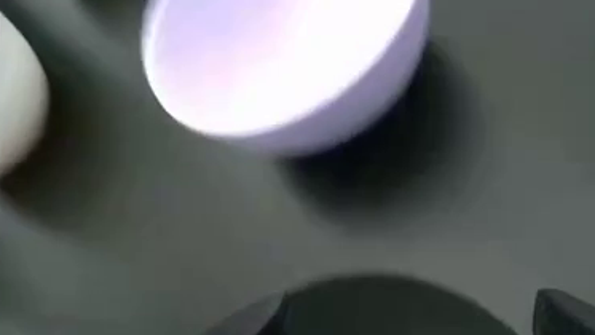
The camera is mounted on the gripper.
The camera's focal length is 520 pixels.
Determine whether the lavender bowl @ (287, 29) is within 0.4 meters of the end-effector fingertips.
Yes
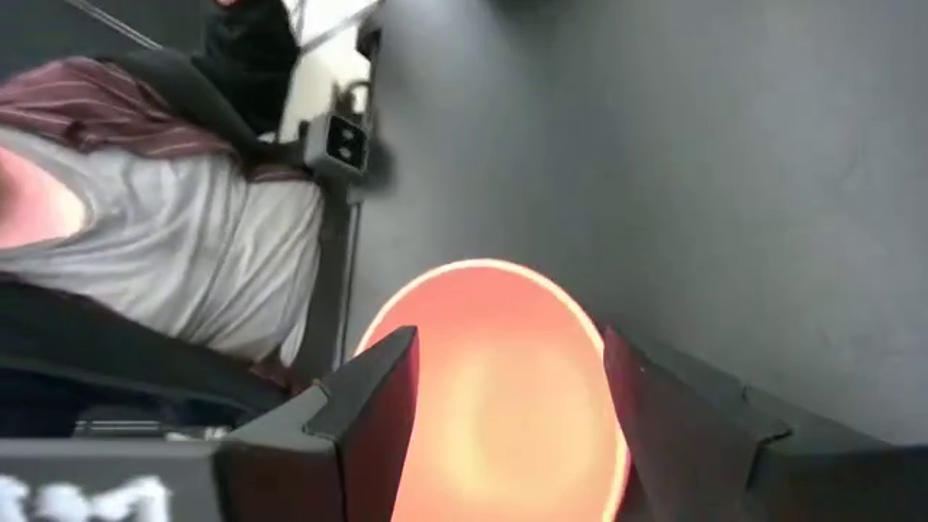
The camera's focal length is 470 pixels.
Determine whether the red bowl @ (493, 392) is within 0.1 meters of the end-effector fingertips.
No
